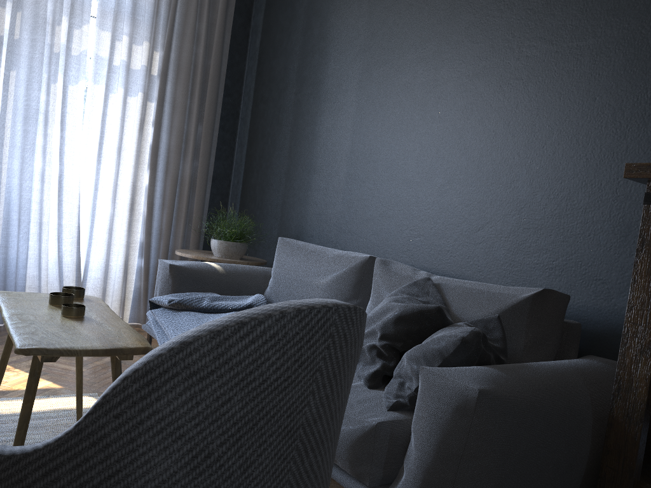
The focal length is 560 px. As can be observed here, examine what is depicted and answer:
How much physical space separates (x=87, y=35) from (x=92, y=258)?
147 centimetres

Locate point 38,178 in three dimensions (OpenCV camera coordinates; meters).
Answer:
(-1.83, -0.47, 3.60)

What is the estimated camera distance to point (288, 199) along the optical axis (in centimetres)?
379

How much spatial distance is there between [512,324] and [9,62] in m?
3.28

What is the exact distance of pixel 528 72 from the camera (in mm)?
2286

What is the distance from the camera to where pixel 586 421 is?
4.97 ft

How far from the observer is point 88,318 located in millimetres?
1626

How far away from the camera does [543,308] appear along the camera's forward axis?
185 centimetres

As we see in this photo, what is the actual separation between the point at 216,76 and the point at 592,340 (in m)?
3.23

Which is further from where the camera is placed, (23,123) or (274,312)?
(23,123)

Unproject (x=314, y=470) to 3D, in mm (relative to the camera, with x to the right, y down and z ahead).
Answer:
(-16, 317, 822)

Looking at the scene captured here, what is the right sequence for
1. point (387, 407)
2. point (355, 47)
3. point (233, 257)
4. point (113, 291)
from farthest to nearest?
point (113, 291) > point (233, 257) > point (355, 47) > point (387, 407)

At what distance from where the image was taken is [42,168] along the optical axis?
3.59 m

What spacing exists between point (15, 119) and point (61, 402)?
2004 mm

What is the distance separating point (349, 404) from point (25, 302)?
104cm

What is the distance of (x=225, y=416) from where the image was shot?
0.68 m

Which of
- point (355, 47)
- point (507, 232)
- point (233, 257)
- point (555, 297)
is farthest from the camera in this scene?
point (233, 257)

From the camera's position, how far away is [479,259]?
2415 millimetres

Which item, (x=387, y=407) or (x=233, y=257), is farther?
(x=233, y=257)

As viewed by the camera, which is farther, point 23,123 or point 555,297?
point 23,123

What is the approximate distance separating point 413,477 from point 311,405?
0.74 metres

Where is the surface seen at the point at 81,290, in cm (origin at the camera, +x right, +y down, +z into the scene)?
(-82, 12, 190)

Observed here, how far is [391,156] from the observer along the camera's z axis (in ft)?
9.67
